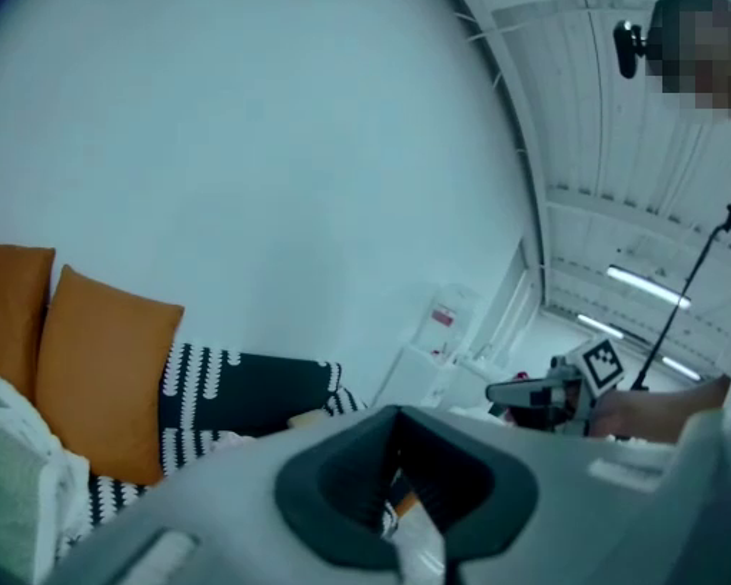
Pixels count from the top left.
Prompt: Which lies at a shorter distance from the camera: point (479,374) or point (389,305)?
Response: point (389,305)

Prompt: What is the Euclidean distance between point (404,368) and point (457,215) (meters)?
Response: 1.11

Prompt: What's the depth to point (457,215) (meters)?
Response: 1.36

